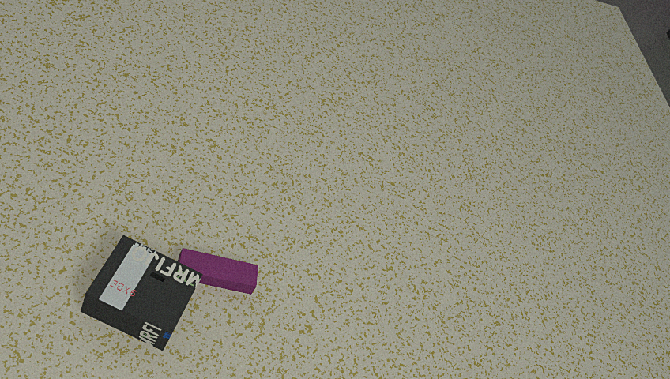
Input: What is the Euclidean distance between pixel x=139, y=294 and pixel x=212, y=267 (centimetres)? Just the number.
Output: 7.5
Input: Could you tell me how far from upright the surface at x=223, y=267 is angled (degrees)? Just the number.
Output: 90
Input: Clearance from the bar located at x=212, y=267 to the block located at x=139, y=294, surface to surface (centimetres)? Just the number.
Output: 0.4
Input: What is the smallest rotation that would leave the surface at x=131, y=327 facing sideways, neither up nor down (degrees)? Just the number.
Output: 0
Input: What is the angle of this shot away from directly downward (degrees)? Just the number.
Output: 43
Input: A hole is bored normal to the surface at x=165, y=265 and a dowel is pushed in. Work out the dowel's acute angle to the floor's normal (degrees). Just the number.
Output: 0
